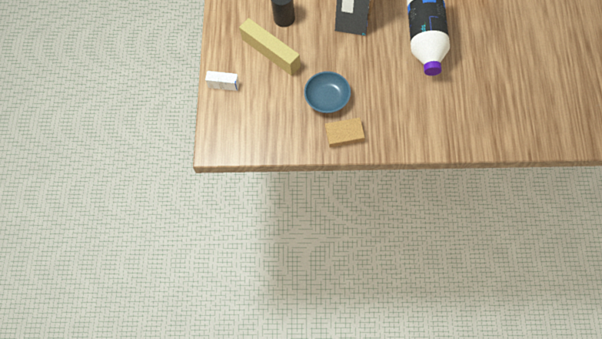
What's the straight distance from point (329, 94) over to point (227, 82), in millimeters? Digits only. 180
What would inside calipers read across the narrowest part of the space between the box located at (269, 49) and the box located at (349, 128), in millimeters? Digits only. 118
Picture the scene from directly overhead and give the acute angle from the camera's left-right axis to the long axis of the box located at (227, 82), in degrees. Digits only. 8
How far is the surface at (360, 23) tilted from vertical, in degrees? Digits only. 14
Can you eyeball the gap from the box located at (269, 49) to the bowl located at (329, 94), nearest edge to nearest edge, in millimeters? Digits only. 36
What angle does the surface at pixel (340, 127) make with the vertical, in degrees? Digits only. 90
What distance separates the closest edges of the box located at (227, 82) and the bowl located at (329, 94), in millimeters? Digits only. 120
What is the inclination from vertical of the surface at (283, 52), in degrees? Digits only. 89
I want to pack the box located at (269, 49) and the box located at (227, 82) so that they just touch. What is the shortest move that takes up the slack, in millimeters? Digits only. 69
